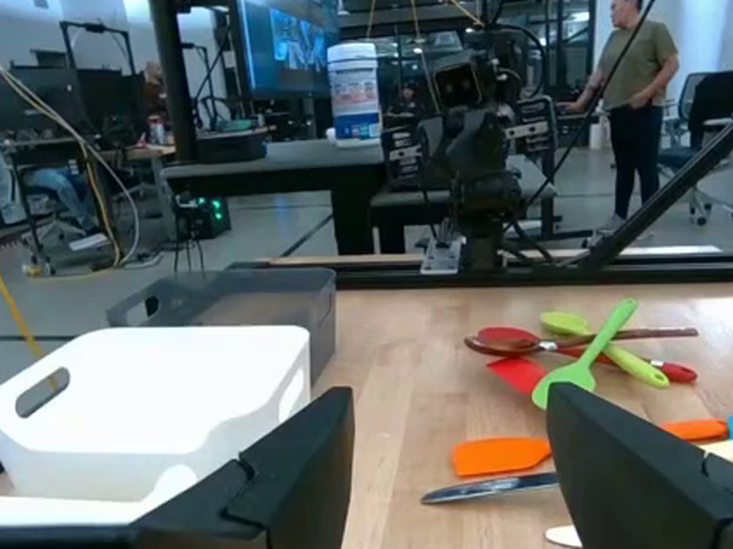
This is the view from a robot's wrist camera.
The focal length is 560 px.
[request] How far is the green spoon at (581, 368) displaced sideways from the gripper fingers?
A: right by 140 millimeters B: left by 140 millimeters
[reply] A
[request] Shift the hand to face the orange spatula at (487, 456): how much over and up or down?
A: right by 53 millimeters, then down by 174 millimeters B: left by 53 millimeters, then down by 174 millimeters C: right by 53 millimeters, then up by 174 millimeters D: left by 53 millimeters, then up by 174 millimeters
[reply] A
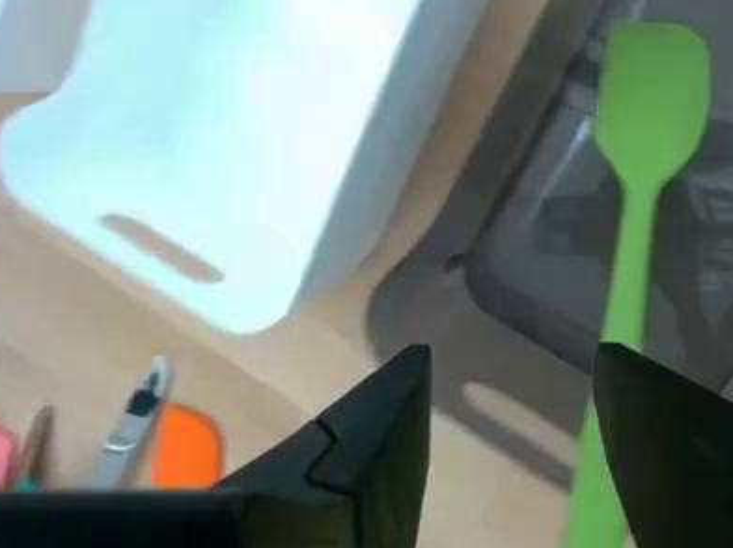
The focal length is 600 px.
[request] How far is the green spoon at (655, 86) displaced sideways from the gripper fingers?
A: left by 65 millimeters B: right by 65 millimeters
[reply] B
